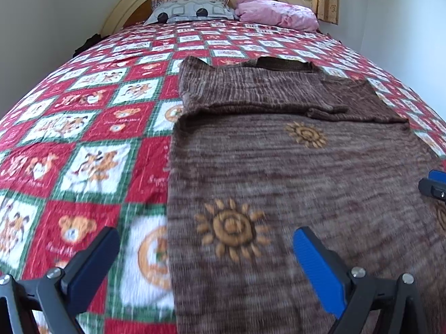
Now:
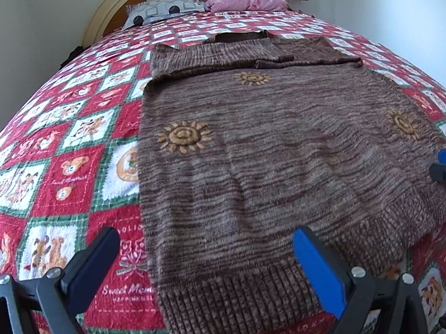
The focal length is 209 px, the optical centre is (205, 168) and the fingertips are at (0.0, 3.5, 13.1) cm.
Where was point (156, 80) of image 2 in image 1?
[190, 115]
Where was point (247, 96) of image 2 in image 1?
[305, 166]
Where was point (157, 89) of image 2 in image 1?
[190, 126]
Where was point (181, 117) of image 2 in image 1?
[226, 190]
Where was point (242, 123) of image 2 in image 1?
[303, 216]
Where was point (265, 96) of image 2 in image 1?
[324, 169]
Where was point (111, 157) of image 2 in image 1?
[128, 235]
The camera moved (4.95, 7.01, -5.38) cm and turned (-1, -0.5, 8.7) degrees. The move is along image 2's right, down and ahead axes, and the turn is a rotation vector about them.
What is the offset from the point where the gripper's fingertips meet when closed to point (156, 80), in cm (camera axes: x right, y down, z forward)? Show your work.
Match in image 1: (190, 115)
Lens distortion: too large to triangulate
Depth ~ 29.3 cm
Right of the camera ~ -7.5 cm
Down from the camera ~ -13.5 cm
Offset = (right, down, depth) - fingertips = (-7.5, -13.5, 29.3) - (0.0, 3.5, 13.1) = (-7.5, -17.0, 16.2) cm
If I closed now, would that point be between the fingertips? no
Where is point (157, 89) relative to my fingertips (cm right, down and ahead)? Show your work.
Match in image 1: (190, 126)
Lens distortion: too large to triangulate
Depth ~ 29.6 cm
Right of the camera ~ -7.3 cm
Down from the camera ~ -12.1 cm
Offset = (right, down, depth) - fingertips = (-7.3, -12.1, 29.6) - (0.0, 3.5, 13.1) = (-7.3, -15.6, 16.5) cm
If I closed now, would that point be between the fingertips? no
